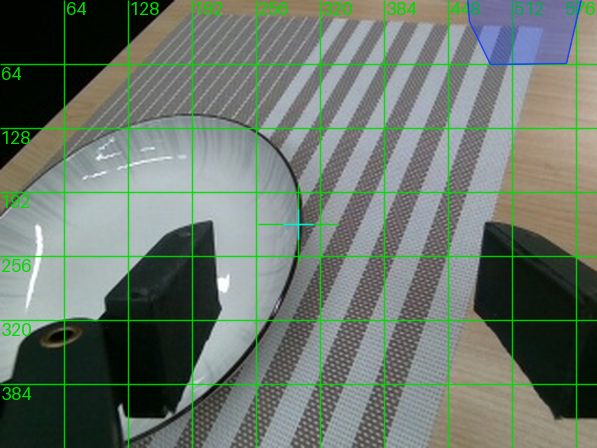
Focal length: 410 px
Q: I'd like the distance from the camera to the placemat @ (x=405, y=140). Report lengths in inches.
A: Around 9.1 in.
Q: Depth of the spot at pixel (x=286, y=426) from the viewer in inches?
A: Around 6.4 in.
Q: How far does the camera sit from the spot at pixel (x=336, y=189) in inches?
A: Around 8.8 in.
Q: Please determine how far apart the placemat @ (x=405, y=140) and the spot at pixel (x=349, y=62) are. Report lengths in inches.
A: Around 3.5 in.
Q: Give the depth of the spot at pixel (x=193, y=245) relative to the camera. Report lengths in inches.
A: Around 3.4 in.
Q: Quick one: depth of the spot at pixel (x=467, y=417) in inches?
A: Around 5.8 in.
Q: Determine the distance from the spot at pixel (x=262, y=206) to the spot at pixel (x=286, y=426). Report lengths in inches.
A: Around 4.2 in.
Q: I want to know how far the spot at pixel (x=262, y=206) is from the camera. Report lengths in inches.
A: Around 8.5 in.
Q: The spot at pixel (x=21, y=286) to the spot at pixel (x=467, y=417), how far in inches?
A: Around 9.0 in.
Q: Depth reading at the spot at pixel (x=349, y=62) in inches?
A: Around 11.2 in.
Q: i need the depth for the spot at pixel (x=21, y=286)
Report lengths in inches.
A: Around 8.8 in.
